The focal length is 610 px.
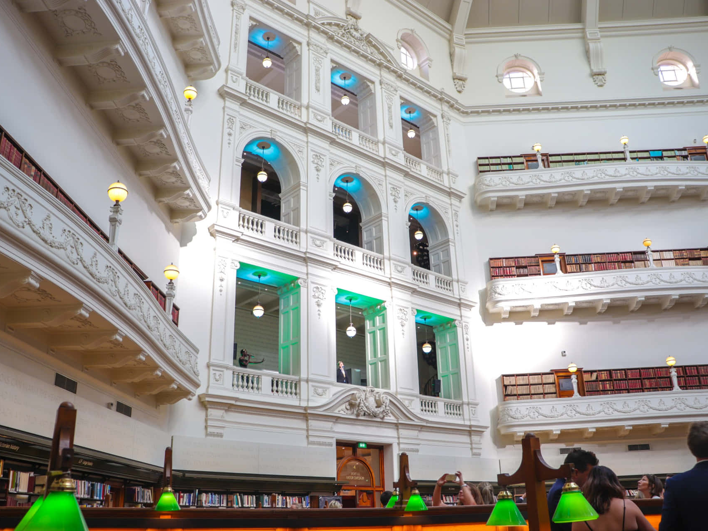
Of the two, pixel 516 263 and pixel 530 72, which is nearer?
pixel 516 263

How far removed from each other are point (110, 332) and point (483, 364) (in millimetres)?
13646

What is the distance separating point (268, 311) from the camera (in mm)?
20826

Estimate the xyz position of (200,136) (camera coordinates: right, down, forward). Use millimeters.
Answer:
(-3689, -3113, 14673)

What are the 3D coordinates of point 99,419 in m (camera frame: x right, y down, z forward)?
(-3.81, 2.30, 9.09)

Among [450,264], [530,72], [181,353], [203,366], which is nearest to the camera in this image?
[181,353]

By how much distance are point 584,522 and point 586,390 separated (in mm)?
16244

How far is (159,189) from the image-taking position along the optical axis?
1236 cm

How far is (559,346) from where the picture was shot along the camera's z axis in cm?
2028

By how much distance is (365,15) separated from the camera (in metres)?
20.8

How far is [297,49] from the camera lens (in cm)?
1812

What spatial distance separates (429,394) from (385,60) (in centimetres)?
1162

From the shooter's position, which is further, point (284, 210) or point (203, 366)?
point (284, 210)

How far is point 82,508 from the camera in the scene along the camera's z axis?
12.5ft

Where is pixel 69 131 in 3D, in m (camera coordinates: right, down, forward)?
(-4.19, -1.97, 8.91)

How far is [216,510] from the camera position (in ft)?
14.6

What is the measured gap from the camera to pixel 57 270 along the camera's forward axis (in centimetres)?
651

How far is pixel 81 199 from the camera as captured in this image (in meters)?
9.07

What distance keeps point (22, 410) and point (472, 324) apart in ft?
48.3

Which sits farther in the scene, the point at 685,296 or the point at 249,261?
the point at 685,296

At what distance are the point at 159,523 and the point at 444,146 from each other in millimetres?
18949

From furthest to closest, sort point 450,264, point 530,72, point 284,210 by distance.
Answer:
1. point 530,72
2. point 450,264
3. point 284,210

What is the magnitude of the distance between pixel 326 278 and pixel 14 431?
32.7ft
